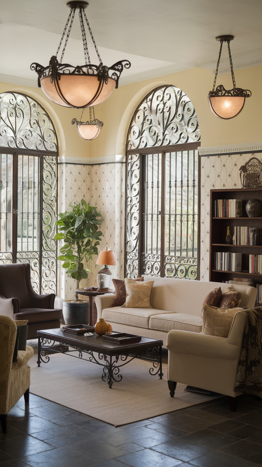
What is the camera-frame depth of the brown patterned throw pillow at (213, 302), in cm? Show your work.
Edges: (219, 287), (202, 318)
Real size across the view ≈ 41.7 cm
Apparent size = √((219 - 202)² + (318 - 287)²) = 35 px
Focal length ≈ 500 px
Depth = focal length × real size / apparent size = 500 × 41.7 / 35 = 595.7 cm
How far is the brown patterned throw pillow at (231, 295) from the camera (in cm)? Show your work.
Edges: (231, 285), (231, 308)
Real size across the view ≈ 26.3 cm
Apparent size = 308 - 285 = 23 px
Depth = focal length × real size / apparent size = 500 × 26.3 / 23 = 571.7 cm
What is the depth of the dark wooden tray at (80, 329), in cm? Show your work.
Edges: (62, 330), (94, 328)
Real size across the view ≈ 38.9 cm
Apparent size = √((94 - 62)² + (330 - 328)²) = 32 px
Depth = focal length × real size / apparent size = 500 × 38.9 / 32 = 607.8 cm
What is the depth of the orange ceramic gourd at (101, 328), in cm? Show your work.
Edges: (101, 318), (101, 335)
Real size across the view ≈ 19.9 cm
Apparent size = 335 - 318 = 17 px
Depth = focal length × real size / apparent size = 500 × 19.9 / 17 = 585.3 cm
